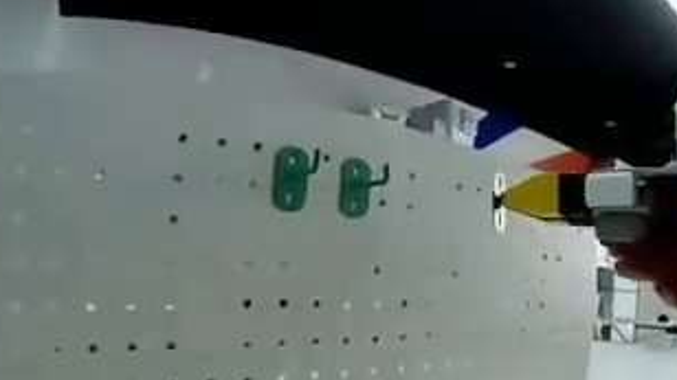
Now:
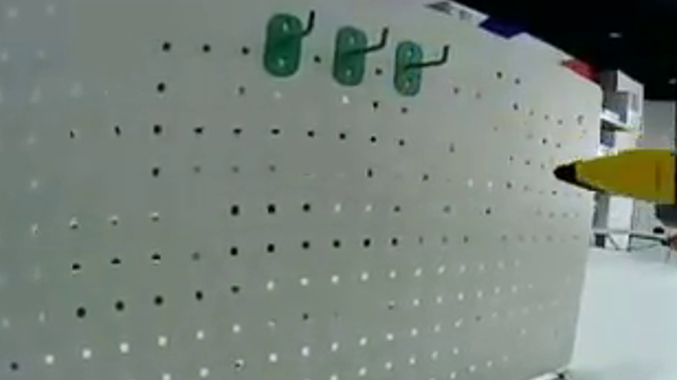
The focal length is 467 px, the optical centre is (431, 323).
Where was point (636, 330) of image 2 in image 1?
out of view
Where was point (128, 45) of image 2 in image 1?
[141, 175]
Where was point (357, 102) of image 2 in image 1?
[362, 234]
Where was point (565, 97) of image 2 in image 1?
hidden
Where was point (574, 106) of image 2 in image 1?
hidden
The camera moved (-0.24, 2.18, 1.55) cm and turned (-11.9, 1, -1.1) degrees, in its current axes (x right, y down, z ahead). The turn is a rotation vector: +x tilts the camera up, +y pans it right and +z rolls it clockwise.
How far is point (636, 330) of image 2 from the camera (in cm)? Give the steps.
In image 1: out of view, so can't triangulate
Estimated depth ~ 82.1 cm
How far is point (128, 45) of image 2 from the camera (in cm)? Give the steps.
In image 1: (141, 175)
Lens distortion: too large to triangulate
Estimated depth ~ 18.9 cm
